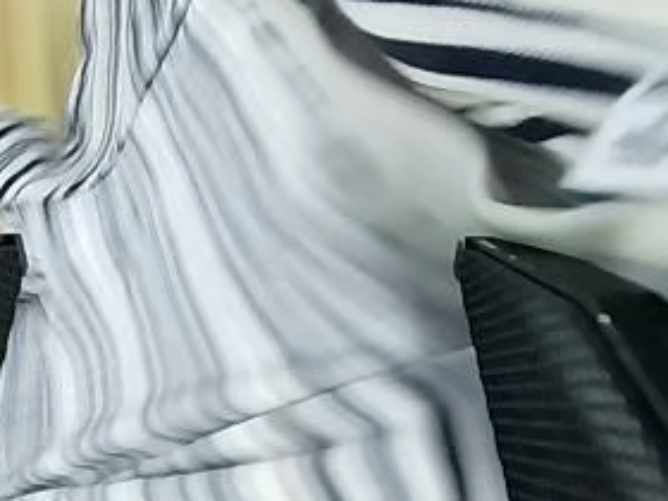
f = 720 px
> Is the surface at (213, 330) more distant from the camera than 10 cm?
yes
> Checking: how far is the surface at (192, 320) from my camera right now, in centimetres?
about 15 cm
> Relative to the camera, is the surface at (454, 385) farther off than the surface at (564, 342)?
yes
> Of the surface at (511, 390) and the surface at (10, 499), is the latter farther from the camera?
yes
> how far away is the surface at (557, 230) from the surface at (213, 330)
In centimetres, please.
about 7 cm
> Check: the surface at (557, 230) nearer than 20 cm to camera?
yes
